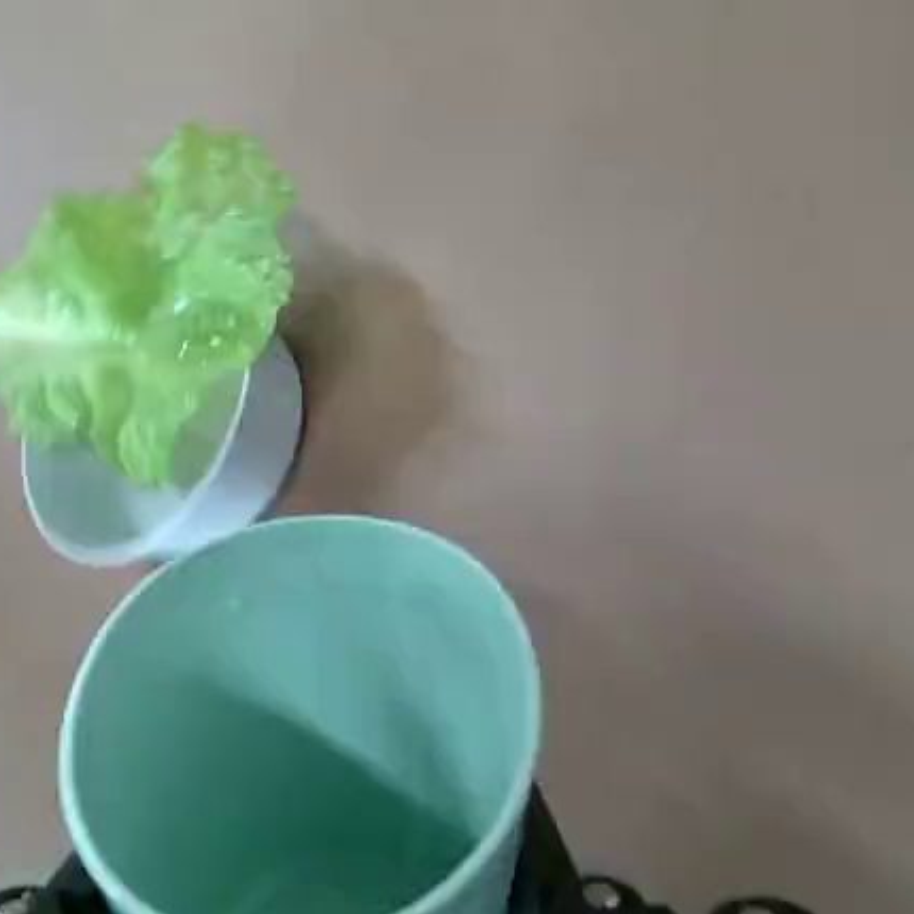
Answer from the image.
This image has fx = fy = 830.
Input: Does moving the cup to where the bowl at x=103, y=519 is mean moving it farther from the camera or closer to the camera?
1. closer
2. farther
Output: 2
Input: Toward the frilly lettuce, does the bowl at x=103, y=519 need to move up or down in the image?
1. up
2. down
Output: 1
Input: To reach the frilly lettuce, does the cup need to go left or right, judging by the image?
1. left
2. right
Output: 1
Input: camera-relative depth of the cup versus the frilly lettuce: farther or closer?
1. farther
2. closer
Output: 2
Input: which way does the bowl at x=103, y=519 need to move to get to the cup? left or right?
1. right
2. left
Output: 1
Input: Relative to the photo, should the bowl at x=103, y=519 be pushed down or up so it arrives at the cup?
1. up
2. down
Output: 2
